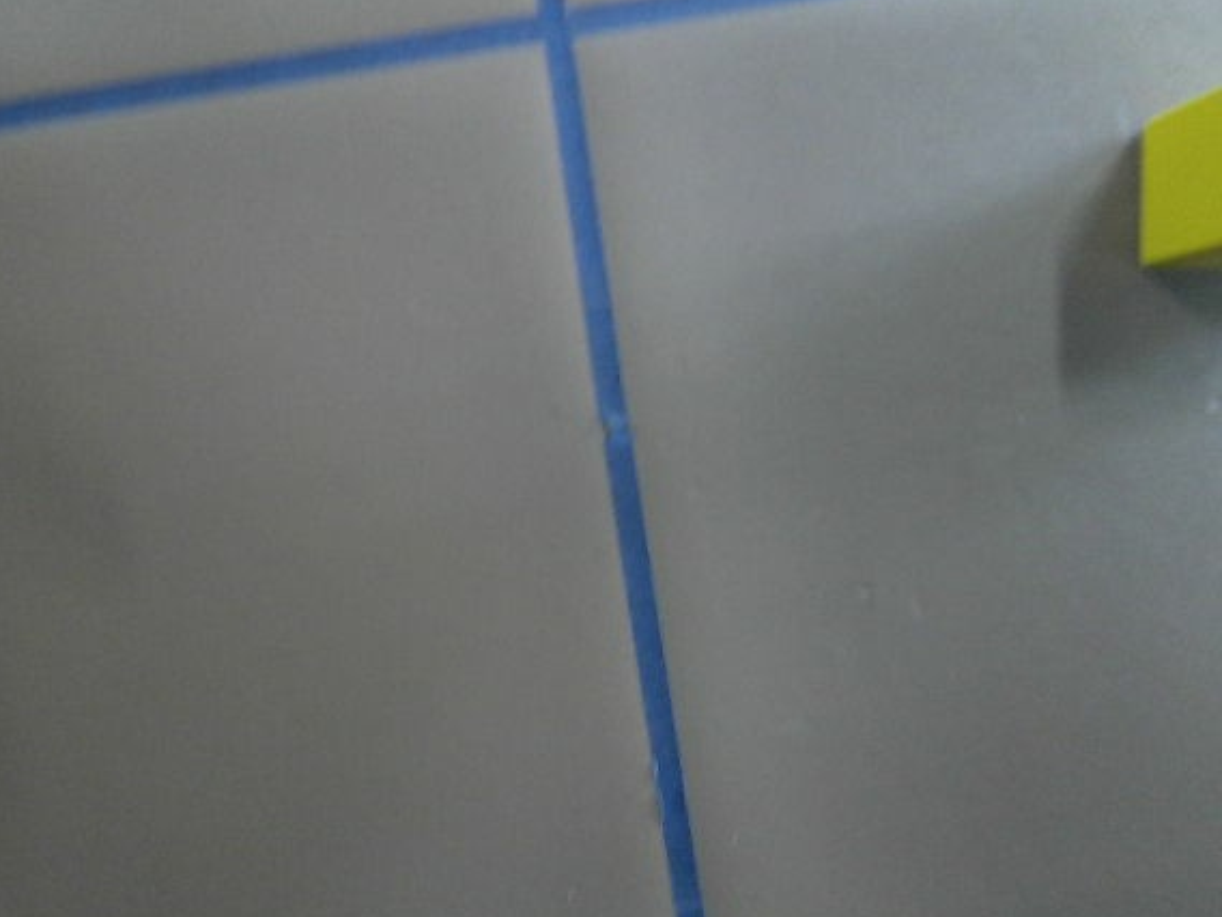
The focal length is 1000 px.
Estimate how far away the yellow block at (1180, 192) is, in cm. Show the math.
Real span ≈ 5.2 cm
Edge pixels: (1180, 106), (1180, 267)
Span in pixels = 267 - 106 = 161 px
Depth = focal length × real span / span in pixels = 1000 × 5.2 / 161 = 32.3 cm
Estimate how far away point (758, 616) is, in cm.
34.3
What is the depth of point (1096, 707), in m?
0.34
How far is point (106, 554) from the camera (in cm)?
34.1
